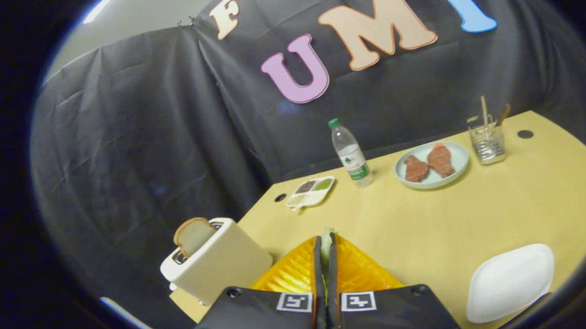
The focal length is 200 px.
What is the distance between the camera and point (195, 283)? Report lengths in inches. 10.6 inches
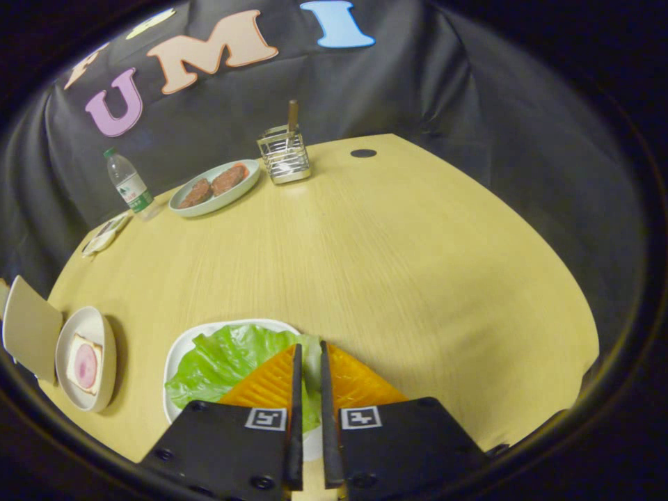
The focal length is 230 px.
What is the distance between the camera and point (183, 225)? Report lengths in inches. 14.3 inches
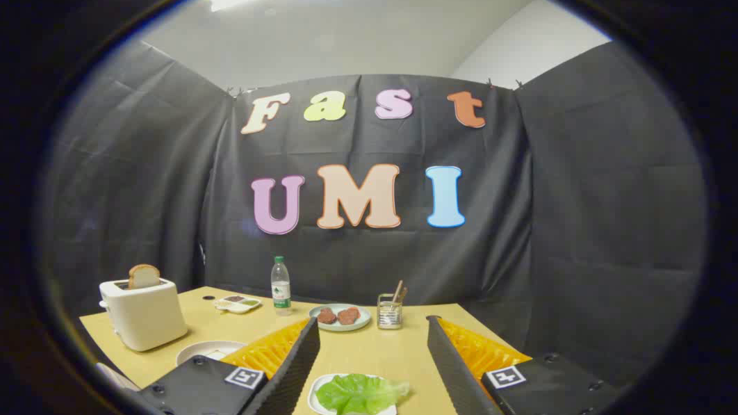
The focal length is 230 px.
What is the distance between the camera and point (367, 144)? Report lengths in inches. 44.5 inches
